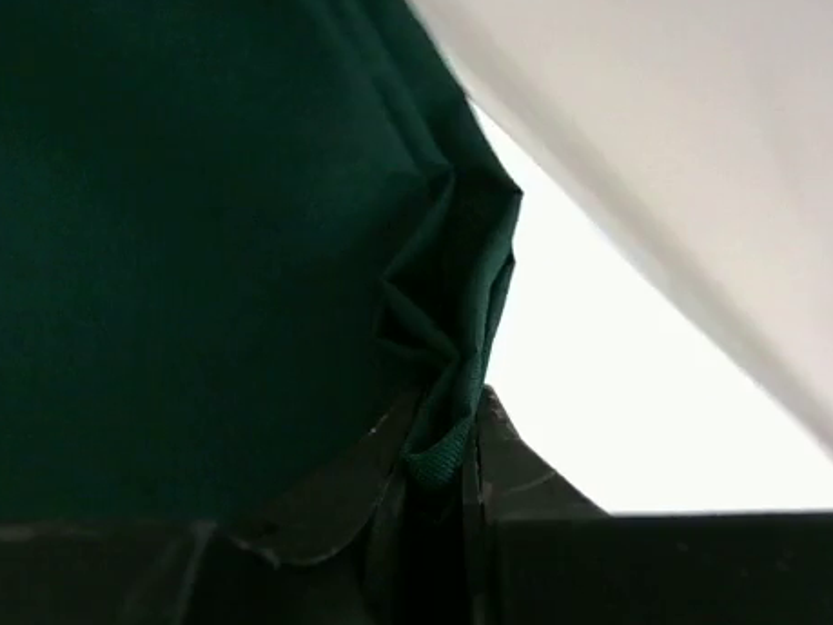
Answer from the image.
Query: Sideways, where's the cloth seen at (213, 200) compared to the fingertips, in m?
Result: left: 0.065 metres
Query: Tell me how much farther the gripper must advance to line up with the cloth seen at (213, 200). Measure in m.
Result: 0.057 metres
